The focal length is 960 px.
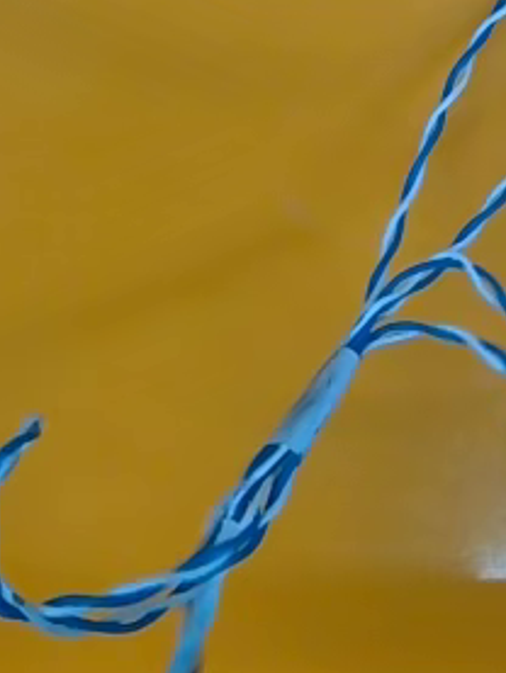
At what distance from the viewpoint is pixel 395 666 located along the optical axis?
20.7cm

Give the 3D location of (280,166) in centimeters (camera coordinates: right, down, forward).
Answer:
(0.5, -2.9, 16.1)

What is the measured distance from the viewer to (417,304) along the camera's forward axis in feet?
0.570

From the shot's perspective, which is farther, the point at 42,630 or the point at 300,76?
the point at 42,630

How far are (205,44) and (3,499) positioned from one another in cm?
9.2

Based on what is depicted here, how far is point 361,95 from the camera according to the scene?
158 mm

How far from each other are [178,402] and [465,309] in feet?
0.178

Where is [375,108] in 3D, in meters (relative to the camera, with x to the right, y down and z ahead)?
(0.020, -0.038, 0.159)

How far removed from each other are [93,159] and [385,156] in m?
0.049

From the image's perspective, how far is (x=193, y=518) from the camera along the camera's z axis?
0.187m

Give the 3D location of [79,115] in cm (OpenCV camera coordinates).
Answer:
(-2.9, -3.6, 15.4)

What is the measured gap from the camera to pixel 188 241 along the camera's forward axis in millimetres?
165

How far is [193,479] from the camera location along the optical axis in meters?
0.184

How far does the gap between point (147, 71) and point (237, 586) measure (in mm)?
103

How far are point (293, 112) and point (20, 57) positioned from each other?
0.148ft

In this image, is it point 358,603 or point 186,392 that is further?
point 358,603

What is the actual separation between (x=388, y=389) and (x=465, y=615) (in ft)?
0.183

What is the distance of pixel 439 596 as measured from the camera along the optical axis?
0.201 metres

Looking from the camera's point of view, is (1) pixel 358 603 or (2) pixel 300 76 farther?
(1) pixel 358 603

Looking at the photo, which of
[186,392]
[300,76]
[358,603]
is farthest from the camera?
[358,603]

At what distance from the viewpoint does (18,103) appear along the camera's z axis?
153 mm

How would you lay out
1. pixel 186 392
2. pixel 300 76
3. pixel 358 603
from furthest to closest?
pixel 358 603, pixel 186 392, pixel 300 76

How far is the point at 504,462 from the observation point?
18.9cm
